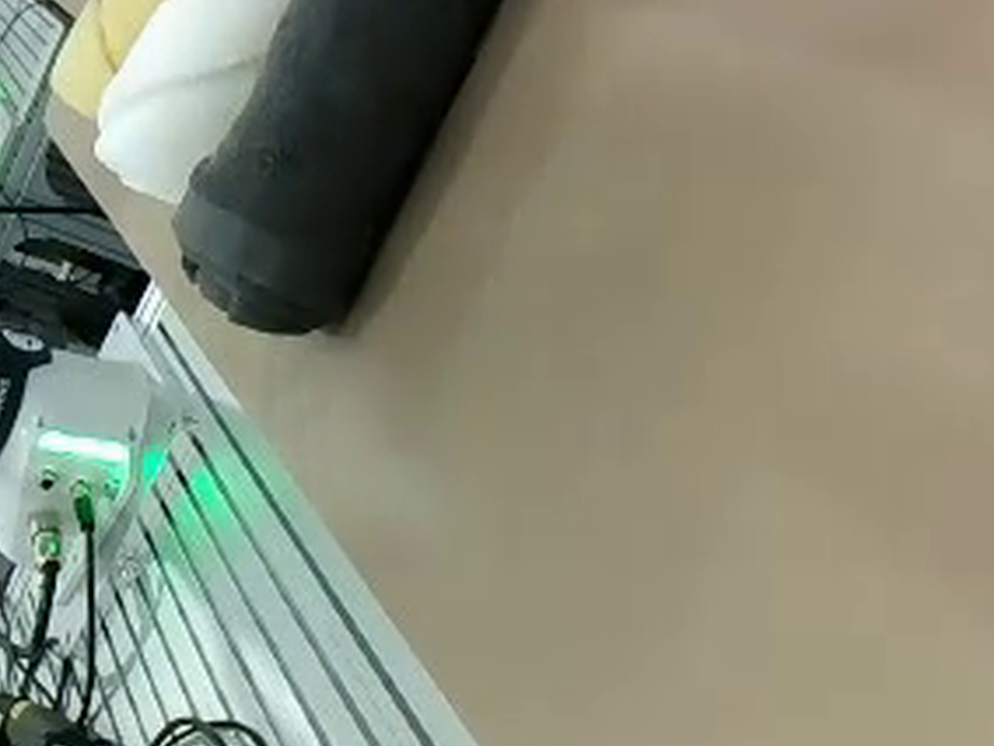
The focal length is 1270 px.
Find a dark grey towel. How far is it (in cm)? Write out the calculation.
Pixel: (292, 204)
Opposite edges: (272, 44), (439, 125)
Size in the image = sqrt((439 - 272)^2 + (125 - 44)^2) = 186 px
Real size ≈ 7.4 cm
Depth = focal length * real size / size in the image = 1270 * 7.4 / 186 = 50.5 cm
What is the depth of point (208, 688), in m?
0.850
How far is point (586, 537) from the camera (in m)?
0.371
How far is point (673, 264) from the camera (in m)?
0.369
